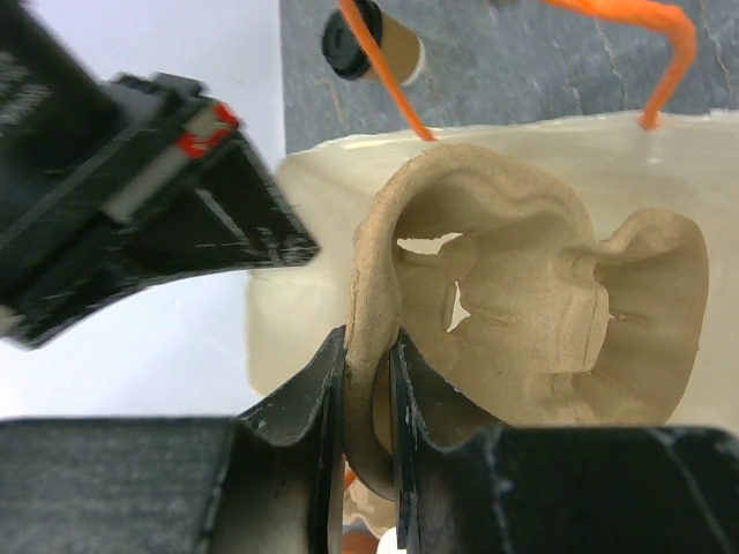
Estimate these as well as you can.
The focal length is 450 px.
Who is nearer to the camera, pixel (226, 39) or pixel (275, 425)?
Answer:
Pixel (275, 425).
Depth to pixel (314, 403), please. In millimeters, please.
Answer:
84 mm.
Estimate the distance from the camera to pixel (378, 269). In millimeters, please.
Answer:
116 mm.
Is pixel (596, 186) nearer than 870 mm to the camera or not? True or false?
Answer:
True.
Find the difference in distance from the camera, pixel (45, 412) versus pixel (679, 70). In millimeters, please.
Answer:
240 mm.
